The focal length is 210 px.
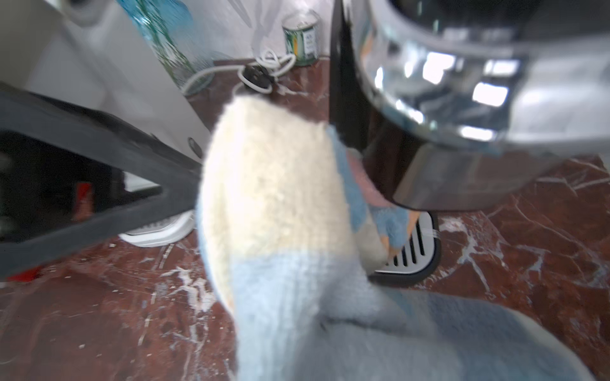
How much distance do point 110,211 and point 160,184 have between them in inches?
0.84

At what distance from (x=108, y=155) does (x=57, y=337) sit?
333 millimetres

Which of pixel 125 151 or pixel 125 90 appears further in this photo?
pixel 125 90

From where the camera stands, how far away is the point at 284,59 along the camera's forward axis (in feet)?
1.422

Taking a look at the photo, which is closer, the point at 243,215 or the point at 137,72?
the point at 243,215

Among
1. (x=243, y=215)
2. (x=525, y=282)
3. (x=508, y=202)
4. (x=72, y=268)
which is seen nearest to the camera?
(x=243, y=215)

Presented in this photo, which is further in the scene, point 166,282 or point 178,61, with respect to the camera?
point 178,61

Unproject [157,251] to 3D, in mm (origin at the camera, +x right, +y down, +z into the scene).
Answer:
(-194, 76, 295)

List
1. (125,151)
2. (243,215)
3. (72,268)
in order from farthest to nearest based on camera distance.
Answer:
(72,268), (125,151), (243,215)

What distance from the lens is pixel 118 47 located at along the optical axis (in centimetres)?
21.9

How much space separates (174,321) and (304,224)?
284 mm

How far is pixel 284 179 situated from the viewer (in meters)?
0.047

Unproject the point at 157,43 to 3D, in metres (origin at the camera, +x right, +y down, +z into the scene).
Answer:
(-0.257, -0.252, 0.390)

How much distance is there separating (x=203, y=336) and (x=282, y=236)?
0.259 m

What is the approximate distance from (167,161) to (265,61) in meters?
0.379

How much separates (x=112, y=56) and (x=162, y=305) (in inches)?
10.18

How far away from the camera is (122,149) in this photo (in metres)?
0.087

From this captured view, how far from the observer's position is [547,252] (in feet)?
0.747

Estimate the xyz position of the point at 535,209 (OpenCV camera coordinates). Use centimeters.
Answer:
(27.6, 1.9, 24.9)

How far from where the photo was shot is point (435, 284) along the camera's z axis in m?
0.229

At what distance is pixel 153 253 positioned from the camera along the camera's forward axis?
29.5 centimetres

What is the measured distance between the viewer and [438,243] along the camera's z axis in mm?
227

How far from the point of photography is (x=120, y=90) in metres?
0.220
